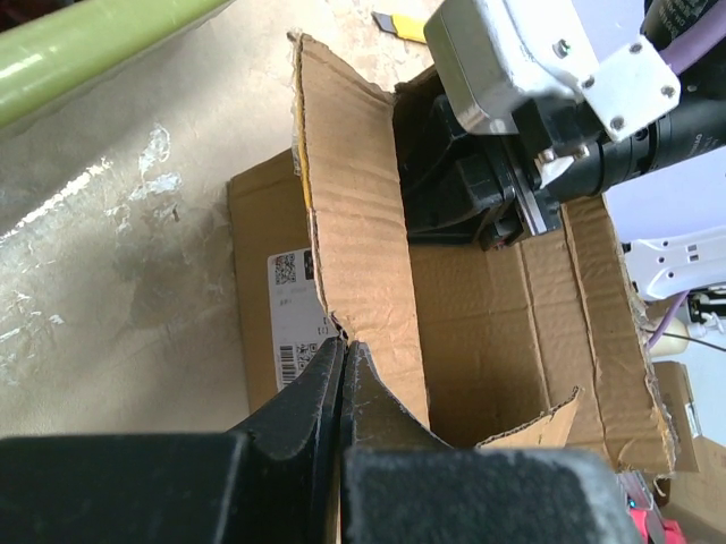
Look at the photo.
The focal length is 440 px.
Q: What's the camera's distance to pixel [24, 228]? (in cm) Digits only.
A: 19.7
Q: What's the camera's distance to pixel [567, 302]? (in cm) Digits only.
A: 23.1
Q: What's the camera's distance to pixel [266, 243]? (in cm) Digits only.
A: 23.5
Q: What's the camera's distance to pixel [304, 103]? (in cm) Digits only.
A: 15.2
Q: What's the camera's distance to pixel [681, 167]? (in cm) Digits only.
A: 71.0
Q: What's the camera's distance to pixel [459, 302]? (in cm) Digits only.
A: 26.6
